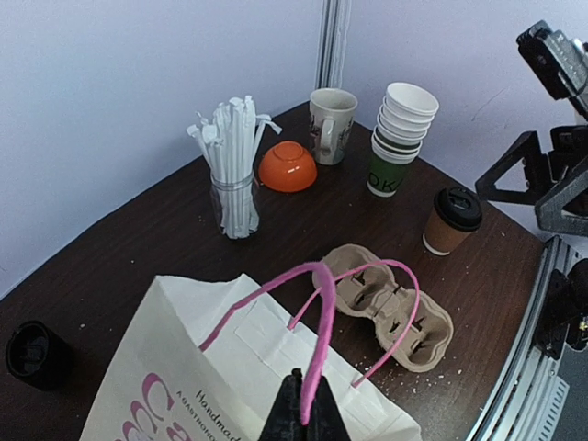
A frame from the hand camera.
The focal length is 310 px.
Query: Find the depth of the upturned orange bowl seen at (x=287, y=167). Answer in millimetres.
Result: 560 mm
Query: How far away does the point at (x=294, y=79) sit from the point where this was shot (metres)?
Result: 0.724 m
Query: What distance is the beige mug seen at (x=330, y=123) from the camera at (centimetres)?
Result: 52.0 cm
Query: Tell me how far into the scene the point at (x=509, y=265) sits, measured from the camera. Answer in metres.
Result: 0.506 m
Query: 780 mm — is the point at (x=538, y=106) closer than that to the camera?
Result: yes
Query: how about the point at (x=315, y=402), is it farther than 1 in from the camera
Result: yes
